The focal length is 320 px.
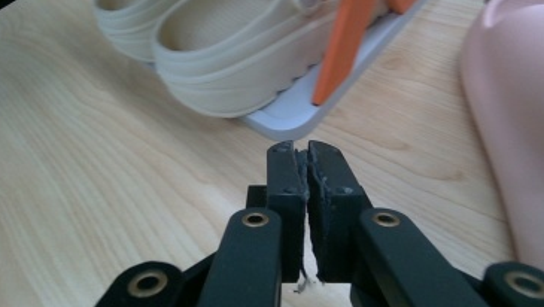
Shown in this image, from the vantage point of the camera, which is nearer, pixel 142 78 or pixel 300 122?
pixel 300 122

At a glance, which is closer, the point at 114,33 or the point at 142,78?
the point at 114,33

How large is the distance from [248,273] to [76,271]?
189 mm

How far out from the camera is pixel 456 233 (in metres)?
0.161

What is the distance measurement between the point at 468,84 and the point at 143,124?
23.1 cm

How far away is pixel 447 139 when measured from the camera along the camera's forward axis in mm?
192

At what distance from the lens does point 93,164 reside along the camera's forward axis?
0.245 metres

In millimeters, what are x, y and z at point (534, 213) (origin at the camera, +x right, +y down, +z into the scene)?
(113, 26, 137)

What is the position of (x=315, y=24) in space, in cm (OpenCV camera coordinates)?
(2.8, -8.4, 21.1)

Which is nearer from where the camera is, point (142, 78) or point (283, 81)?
point (283, 81)

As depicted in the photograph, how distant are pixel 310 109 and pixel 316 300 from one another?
11.4 centimetres

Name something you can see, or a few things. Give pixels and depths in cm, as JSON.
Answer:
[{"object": "loose slipper", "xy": [534, 122], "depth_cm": 14.2}]

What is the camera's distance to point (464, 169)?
0.179 meters

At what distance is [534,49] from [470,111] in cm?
5.5

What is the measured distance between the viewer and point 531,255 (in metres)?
0.137

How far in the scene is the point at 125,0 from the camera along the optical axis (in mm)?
279

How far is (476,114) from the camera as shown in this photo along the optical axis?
0.185 meters

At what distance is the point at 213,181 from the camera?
212mm
